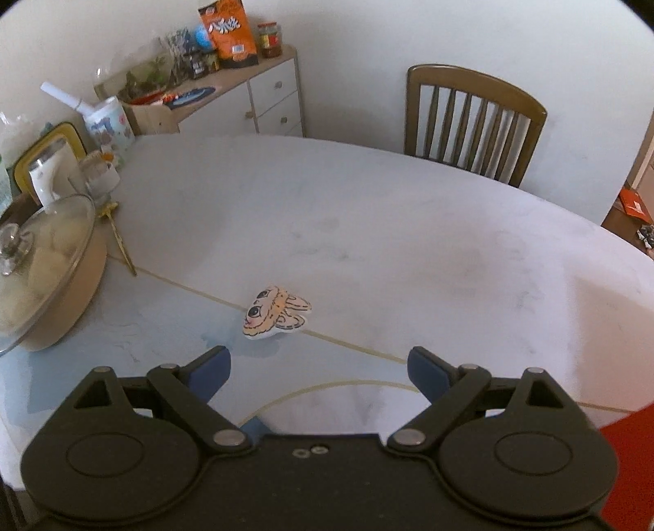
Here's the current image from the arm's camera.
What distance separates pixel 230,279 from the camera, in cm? 29.8 centimeters
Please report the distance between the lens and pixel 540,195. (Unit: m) 0.892 meters
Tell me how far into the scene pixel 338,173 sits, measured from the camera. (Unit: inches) 15.4 inches
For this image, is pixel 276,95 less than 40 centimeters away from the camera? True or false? false
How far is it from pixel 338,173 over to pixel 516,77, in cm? 78.9 centimeters
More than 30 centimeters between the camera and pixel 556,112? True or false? true
